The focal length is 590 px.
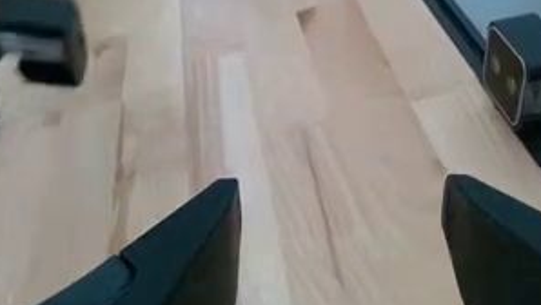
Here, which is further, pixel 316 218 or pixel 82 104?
pixel 82 104

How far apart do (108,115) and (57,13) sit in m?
0.181

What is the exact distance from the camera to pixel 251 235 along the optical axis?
31.5 cm

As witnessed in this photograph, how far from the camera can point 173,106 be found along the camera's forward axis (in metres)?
0.411

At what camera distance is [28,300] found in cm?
32.3

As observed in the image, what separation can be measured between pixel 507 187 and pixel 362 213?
0.241 ft

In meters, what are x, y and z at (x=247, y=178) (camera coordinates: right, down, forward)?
(-0.013, 0.015, 0.345)

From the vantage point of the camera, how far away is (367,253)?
0.290 meters

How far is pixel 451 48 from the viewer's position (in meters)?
0.382

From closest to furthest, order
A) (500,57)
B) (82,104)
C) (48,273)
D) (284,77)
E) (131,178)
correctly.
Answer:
1. (500,57)
2. (48,273)
3. (131,178)
4. (284,77)
5. (82,104)

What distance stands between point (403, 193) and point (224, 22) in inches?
9.30

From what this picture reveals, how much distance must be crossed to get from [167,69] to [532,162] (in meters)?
0.268

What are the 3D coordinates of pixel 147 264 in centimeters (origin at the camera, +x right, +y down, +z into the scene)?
(-1.5, 1.3, 7.3)

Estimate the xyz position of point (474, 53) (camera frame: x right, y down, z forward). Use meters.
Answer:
(0.133, -0.065, 0.376)

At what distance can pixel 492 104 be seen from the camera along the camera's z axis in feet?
1.105

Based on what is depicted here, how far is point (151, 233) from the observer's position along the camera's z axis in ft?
0.273

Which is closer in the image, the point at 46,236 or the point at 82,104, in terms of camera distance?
the point at 46,236

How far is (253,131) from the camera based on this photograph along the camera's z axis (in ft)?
1.220

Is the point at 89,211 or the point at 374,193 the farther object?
the point at 89,211

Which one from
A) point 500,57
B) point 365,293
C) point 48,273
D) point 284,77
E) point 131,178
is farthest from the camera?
point 284,77

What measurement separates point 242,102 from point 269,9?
11.5 cm

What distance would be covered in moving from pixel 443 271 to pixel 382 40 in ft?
0.616

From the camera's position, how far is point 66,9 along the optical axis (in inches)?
9.82
